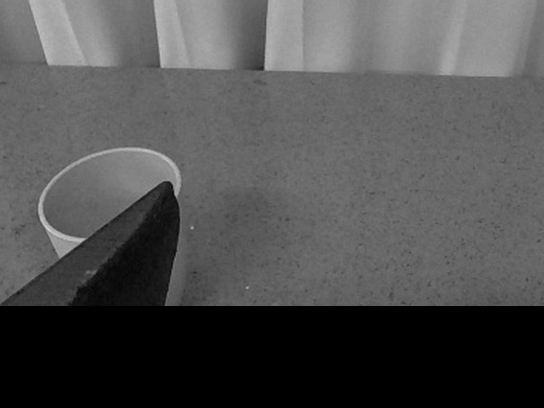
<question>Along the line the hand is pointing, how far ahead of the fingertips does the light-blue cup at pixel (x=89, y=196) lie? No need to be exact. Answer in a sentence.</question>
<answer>Moving straight along its axis, the tool tip reaches the level of the light-blue cup at pixel (x=89, y=196) after 8 inches.</answer>
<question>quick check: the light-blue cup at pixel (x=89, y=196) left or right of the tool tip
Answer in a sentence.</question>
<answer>With respect to the fingers, the light-blue cup at pixel (x=89, y=196) is located on the left.</answer>
